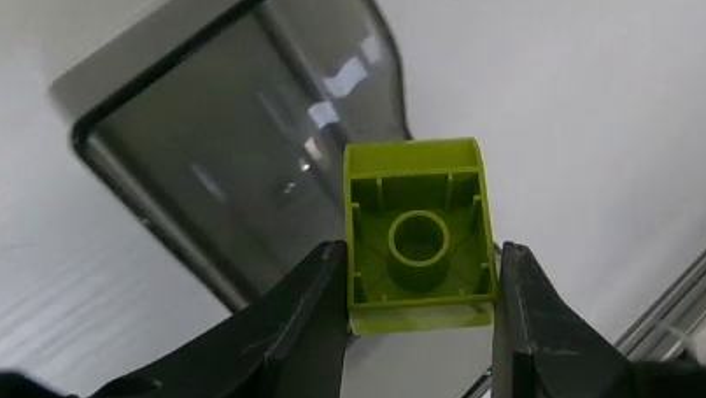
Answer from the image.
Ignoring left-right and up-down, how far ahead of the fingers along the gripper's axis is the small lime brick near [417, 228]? 10 millimetres.
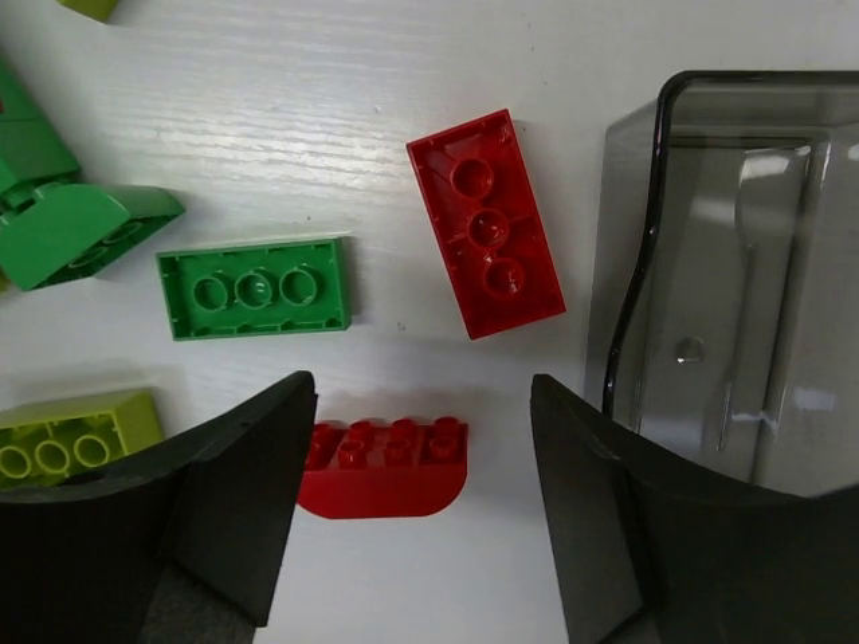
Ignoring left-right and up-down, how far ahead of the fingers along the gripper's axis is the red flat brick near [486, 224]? 47 millimetres.
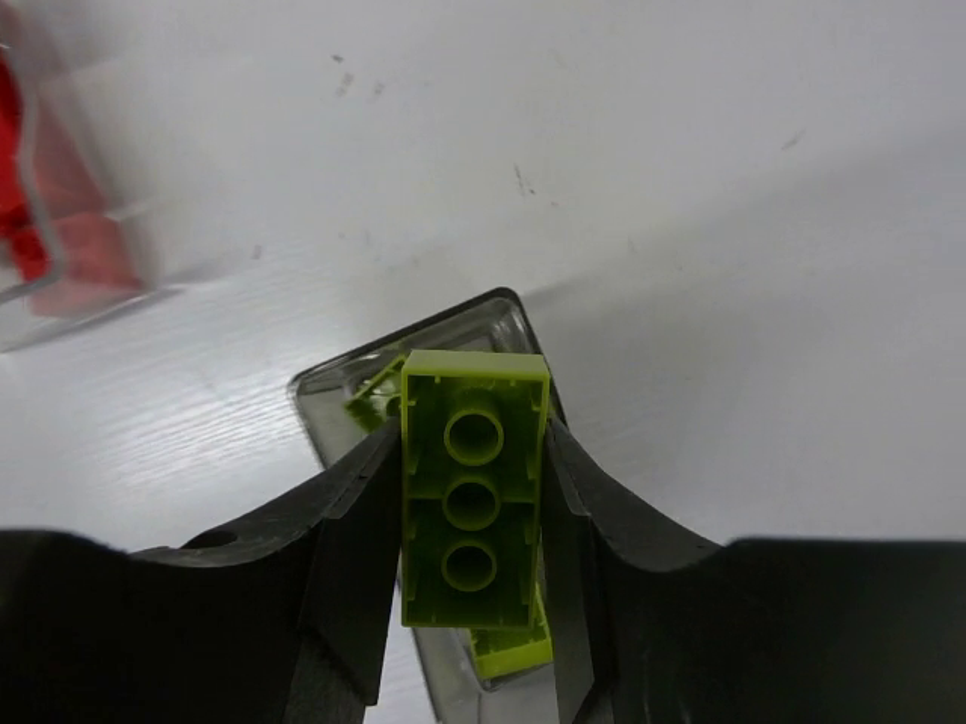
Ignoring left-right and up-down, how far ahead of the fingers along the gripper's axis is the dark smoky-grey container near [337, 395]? 35 millimetres.
